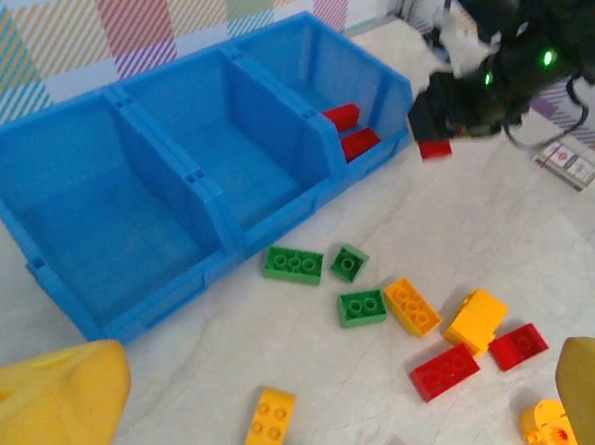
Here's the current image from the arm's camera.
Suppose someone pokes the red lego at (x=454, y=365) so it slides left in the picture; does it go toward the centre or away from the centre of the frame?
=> Toward the centre
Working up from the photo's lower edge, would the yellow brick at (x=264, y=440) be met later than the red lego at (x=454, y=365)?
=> No
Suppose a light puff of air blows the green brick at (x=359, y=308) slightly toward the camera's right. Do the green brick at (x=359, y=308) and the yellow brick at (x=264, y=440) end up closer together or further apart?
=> Further apart
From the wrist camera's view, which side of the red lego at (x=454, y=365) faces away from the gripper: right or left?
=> Right
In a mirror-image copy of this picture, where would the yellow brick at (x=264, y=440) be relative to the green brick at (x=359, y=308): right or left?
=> Right
